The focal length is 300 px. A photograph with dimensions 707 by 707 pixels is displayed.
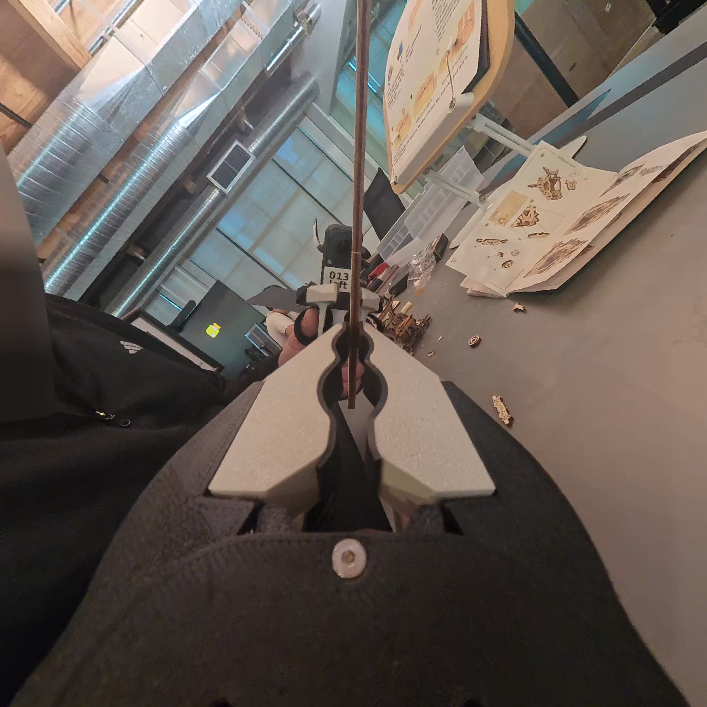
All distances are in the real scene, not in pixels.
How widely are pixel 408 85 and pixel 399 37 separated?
0.323ft

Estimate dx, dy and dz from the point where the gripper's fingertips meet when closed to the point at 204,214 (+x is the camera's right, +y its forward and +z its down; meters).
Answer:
(-2.189, 4.195, -2.017)

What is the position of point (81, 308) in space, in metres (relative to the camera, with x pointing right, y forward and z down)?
(-0.331, 0.361, -0.055)

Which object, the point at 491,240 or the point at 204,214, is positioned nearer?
the point at 491,240

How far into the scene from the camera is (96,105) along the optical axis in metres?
2.185

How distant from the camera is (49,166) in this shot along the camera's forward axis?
219.0 cm

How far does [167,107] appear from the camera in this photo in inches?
113.36

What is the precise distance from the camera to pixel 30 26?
2.075 m

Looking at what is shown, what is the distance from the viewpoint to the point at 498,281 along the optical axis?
1.084 feet

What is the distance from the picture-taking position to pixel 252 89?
375.0 cm

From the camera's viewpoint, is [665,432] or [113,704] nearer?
[113,704]

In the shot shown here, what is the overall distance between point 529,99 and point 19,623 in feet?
13.120

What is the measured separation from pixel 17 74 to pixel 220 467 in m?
3.896

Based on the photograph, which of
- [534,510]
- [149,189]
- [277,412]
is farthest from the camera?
[149,189]

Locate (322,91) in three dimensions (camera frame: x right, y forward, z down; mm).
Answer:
(-477, 4497, -3966)

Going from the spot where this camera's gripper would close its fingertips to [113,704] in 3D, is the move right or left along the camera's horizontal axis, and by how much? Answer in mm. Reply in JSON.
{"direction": "left", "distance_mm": 30}

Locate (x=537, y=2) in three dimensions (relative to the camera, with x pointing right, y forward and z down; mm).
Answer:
(1561, 2522, -2986)

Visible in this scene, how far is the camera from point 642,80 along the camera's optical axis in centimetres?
40.5

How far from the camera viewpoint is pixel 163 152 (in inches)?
115.60

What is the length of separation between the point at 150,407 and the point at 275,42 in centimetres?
450.4

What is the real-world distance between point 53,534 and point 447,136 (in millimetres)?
603

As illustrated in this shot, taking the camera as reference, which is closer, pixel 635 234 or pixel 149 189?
pixel 635 234

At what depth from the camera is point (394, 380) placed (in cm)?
9.5

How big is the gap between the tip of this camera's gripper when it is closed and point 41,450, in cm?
23.5

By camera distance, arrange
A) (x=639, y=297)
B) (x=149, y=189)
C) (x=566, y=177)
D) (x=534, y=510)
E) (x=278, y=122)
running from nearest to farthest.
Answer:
(x=534, y=510) < (x=639, y=297) < (x=566, y=177) < (x=149, y=189) < (x=278, y=122)

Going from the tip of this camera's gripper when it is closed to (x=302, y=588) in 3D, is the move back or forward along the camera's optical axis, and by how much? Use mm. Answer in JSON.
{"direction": "back", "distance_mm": 107}

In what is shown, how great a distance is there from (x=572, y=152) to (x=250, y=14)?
4.206 metres
